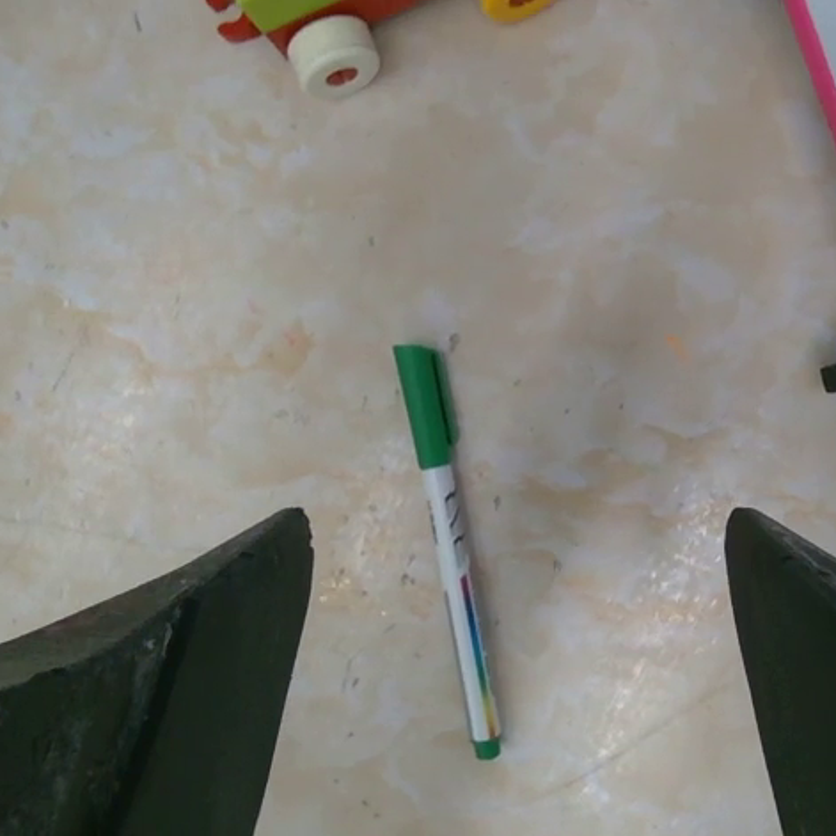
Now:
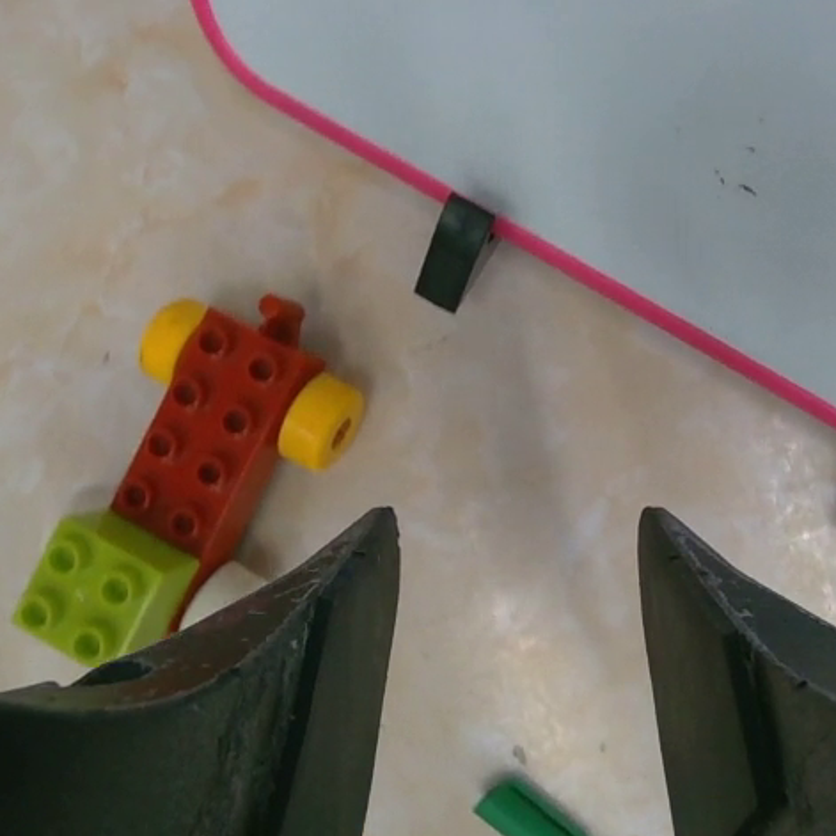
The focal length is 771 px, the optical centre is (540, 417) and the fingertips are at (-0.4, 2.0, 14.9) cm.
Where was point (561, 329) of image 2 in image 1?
[736, 61]
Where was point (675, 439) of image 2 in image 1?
[746, 208]
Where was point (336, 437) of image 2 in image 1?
out of view
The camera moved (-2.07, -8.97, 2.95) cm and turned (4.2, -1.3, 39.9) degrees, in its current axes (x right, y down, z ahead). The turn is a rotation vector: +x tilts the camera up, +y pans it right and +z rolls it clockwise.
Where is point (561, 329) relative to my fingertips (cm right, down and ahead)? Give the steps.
Match in image 1: (736, 61)
Lens distortion: small
Without the rotation = (736, 61) rotated by (-4.2, 1.3, -39.9) degrees = (499, 76)
Parallax in y = 76 - 329 = -253 px
Pixels from centre = 76 - 417 = -341 px
Depth = (focal length * move down - pixels from centre * move ahead) / parallax = (771 * (-8.97) - (-341) * 2.95) / (-253) = (-6915.87 - (-1005.95)) / (-253) = -5909.92 / (-253) = 23.4 cm
Right of the camera = (x - centre x) * depth / focal length = (561 - 540) * 23.4 / 771 = 0.6 cm
Down from the camera = (y - centre y) * depth / focal length = (329 - 417) * 23.4 / 771 = -2.7 cm
From the fingertips = (right, down, depth) - fingertips = (0.6, -2.7, 23.4) - (-0.4, 2.0, 14.9) = (1.0, -4.7, 8.5) cm
Between the fingers? no
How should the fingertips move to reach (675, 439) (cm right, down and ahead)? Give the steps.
Match in image 1: (746, 208)
Lens distortion: small
Without the rotation = (746, 208) rotated by (-4.2, 1.3, -39.9) degrees = (598, 176)
Parallax in y = 176 - 439 = -263 px
Pixels from centre = 176 - 417 = -241 px
Depth = (focal length * move down - pixels from centre * move ahead) / parallax = (771 * (-8.97) - (-241) * 2.95) / (-263) = (-6915.87 - (-710.95)) / (-263) = -6204.92 / (-263) = 23.6 cm
Right of the camera = (x - centre x) * depth / focal length = (675 - 540) * 23.6 / 771 = 4.1 cm
Down from the camera = (y - centre y) * depth / focal length = (439 - 417) * 23.6 / 771 = 0.7 cm
From the fingertips = (right, down, depth) - fingertips = (4.1, 0.7, 23.6) - (-0.4, 2.0, 14.9) = (4.5, -1.3, 8.7) cm
Between the fingers? no
